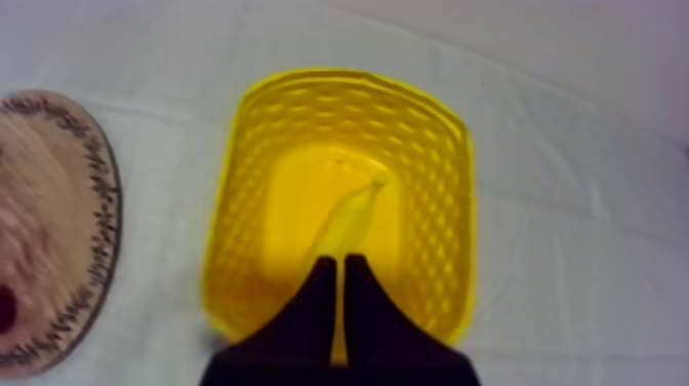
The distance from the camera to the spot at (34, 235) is 11.5 inches.
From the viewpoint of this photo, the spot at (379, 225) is 14.5 inches away.
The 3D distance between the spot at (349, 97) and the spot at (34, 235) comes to 13.0 inches.
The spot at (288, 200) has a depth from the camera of 14.2 inches.
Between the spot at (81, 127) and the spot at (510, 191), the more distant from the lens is the spot at (510, 191).
